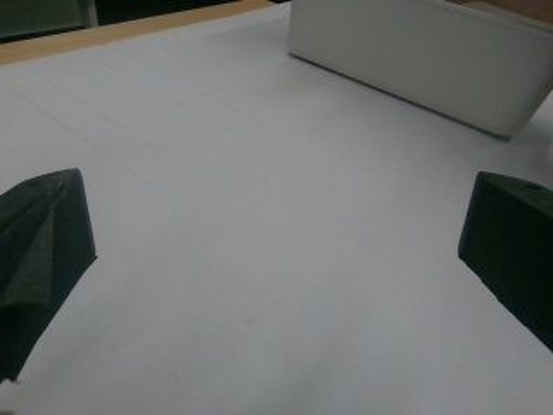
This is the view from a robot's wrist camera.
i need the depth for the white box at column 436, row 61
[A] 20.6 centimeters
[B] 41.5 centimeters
[B]
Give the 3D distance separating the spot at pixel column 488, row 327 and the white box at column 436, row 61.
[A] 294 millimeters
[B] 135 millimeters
[A]
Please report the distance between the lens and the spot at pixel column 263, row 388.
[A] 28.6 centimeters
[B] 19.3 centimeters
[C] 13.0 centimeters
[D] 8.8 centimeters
[B]
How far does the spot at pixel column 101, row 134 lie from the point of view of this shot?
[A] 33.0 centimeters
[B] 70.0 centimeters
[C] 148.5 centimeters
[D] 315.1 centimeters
[A]
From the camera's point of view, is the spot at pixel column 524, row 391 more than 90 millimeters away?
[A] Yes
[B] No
[A]
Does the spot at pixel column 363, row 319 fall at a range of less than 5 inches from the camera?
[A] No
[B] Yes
[A]
